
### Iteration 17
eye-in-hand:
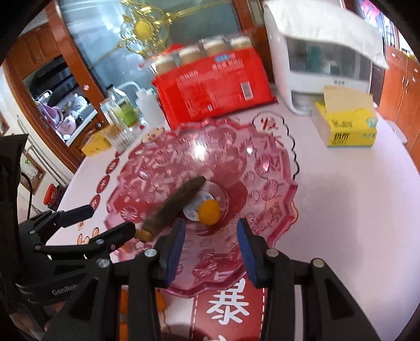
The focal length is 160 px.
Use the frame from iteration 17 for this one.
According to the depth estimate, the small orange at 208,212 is 21.1 cm from the camera.
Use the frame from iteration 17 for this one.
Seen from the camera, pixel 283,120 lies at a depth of 32.9 cm.

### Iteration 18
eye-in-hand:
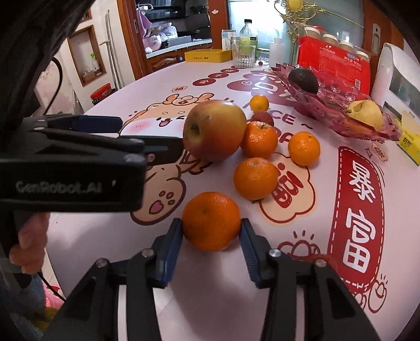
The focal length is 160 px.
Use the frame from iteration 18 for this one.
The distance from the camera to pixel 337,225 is 12.2 cm.
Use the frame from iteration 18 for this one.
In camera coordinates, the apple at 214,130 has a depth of 13.3 cm.

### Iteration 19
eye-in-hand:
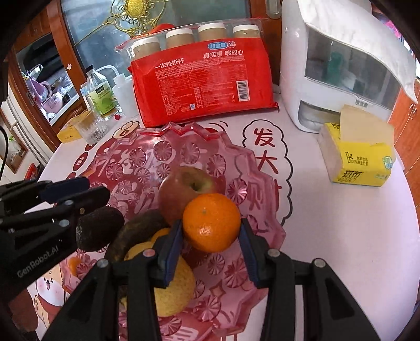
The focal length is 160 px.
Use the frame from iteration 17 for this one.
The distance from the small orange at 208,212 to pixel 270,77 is 46.2 cm.

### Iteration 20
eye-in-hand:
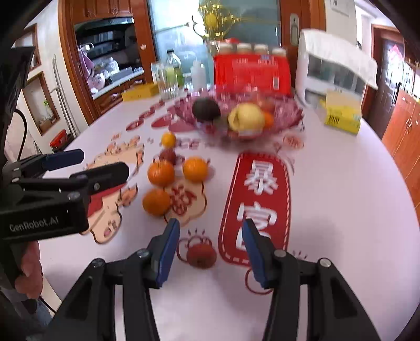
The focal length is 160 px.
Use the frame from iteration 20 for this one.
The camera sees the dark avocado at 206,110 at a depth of 30.2 cm.
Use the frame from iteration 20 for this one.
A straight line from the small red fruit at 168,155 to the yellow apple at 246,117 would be 15.3 cm long.
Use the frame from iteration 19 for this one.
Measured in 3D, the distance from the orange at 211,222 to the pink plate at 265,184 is 7.0 cm.
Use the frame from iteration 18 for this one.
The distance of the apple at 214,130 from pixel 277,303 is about 12.8 cm.
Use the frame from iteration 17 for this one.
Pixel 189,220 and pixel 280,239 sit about 14.0 cm from each other.
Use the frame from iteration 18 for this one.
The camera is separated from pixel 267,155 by 16.4 cm.
